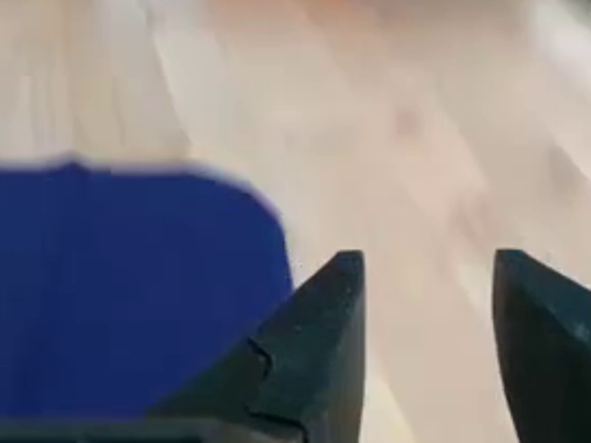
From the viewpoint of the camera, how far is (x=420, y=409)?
0.847ft

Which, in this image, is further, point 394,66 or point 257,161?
point 394,66

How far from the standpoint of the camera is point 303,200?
321mm

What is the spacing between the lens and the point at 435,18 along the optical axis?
1.414 feet

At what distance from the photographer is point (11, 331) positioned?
0.880 ft

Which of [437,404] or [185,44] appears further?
[185,44]

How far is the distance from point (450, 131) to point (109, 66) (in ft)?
0.603

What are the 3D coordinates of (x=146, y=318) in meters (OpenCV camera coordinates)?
(-0.055, 0.036, 0.275)

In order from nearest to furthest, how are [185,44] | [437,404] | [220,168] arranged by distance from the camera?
[437,404] → [220,168] → [185,44]

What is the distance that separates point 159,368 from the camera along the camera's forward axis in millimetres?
261

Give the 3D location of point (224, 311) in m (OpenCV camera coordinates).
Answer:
(-0.027, 0.034, 0.279)

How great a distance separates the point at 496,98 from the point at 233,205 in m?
0.166

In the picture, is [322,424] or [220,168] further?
[220,168]

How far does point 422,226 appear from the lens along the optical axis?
31.6 cm

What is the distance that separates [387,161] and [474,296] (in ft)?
0.276

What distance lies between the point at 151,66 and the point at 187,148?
0.223 ft

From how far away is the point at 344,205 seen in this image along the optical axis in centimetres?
32.2

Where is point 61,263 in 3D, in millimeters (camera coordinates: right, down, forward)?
(-92, 16, 289)

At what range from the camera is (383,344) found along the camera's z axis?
0.275 m

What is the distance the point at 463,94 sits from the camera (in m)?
0.382

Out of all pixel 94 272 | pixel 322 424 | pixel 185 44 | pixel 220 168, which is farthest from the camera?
pixel 185 44

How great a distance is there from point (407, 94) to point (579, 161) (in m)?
0.098

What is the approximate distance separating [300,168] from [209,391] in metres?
0.273
